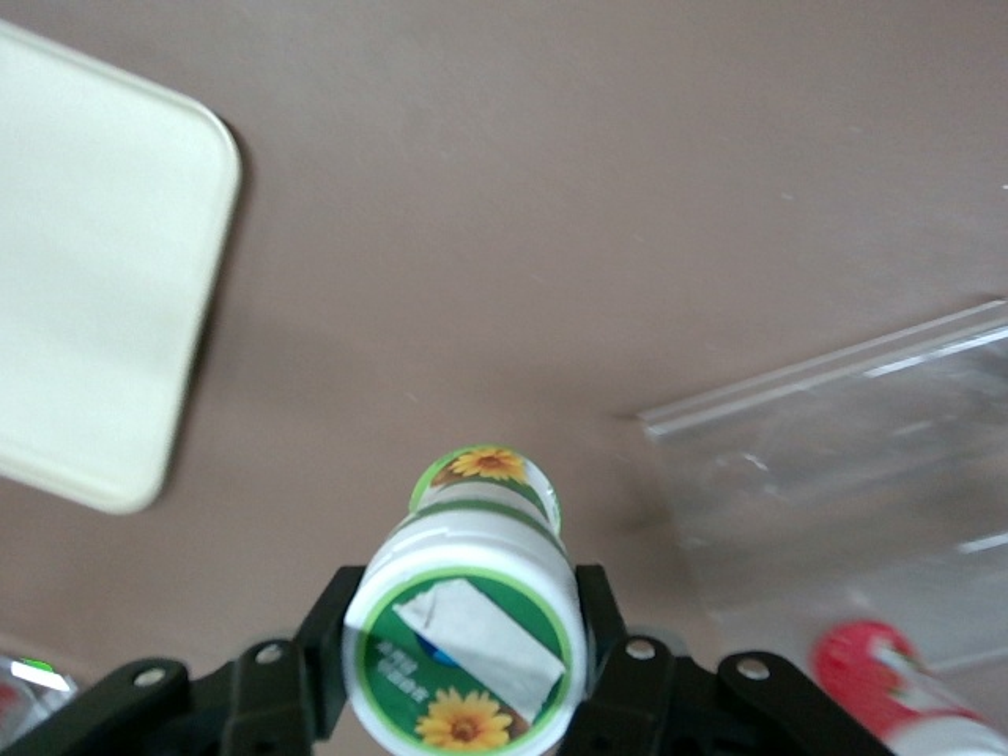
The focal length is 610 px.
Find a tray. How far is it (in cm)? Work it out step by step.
Position in the image: (98, 300)
Opposite edges: (122, 71), (122, 514)
Size in the image = 514 − 71 = 443 px
Physical size ≈ 27.6 cm
Distance = focal length × physical size ÷ size in the image = 610 × 27.6 ÷ 443 = 38.0 cm
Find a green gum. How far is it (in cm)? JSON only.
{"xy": [468, 619], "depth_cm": 12.6}
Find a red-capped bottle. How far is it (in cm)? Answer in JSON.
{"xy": [890, 693], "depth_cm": 26.5}
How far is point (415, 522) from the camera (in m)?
0.143
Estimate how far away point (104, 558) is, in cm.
42.3
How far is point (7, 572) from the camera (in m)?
0.429
